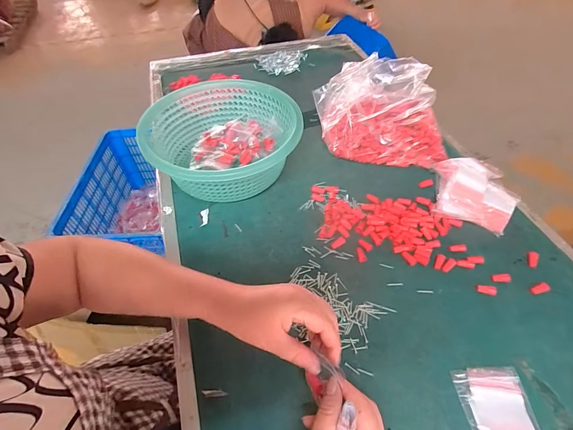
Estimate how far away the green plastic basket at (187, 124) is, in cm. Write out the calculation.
Edge pixels: (135, 136), (302, 136)
Real size ≈ 30.4 cm
Size in pixels = 302 − 135 = 167 px
Focal length ≈ 320 px
Distance from the camera = focal length × real size / size in pixels = 320 × 30.4 / 167 = 58.3 cm
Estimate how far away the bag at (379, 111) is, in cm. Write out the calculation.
Edge pixels: (313, 98), (436, 98)
Real size ≈ 25.0 cm
Size in pixels = 436 − 313 = 123 px
Distance from the camera = focal length × real size / size in pixels = 320 × 25.0 / 123 = 65.0 cm
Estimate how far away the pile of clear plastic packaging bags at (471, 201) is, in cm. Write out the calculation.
Edge pixels: (435, 171), (519, 200)
Real size ≈ 15.5 cm
Size in pixels = √((519 − 435)² + (200 − 171)²) = 89 px
Distance from the camera = focal length × real size / size in pixels = 320 × 15.5 / 89 = 55.7 cm
